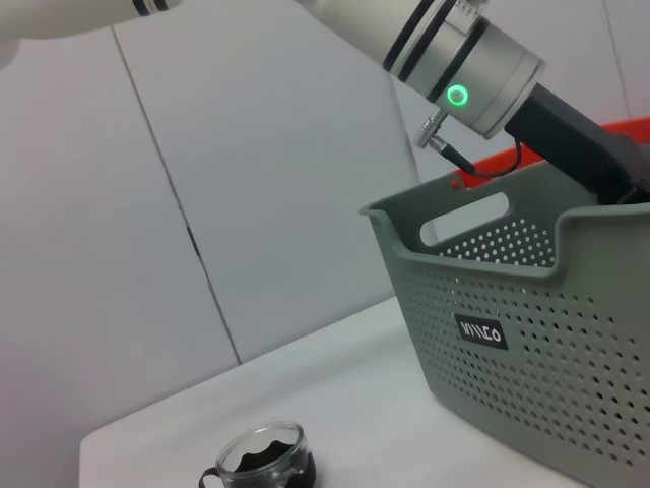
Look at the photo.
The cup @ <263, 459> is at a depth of 51.0 centimeters.
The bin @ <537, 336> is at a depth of 38.9 centimeters.
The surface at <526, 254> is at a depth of 66.4 centimeters.
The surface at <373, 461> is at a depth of 52.9 centimeters.
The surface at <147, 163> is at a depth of 84.5 centimeters.
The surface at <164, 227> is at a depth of 85.9 centimeters.
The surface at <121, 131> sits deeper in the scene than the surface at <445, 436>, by 30.2 centimeters.
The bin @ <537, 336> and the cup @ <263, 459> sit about 25.2 centimeters from each other.
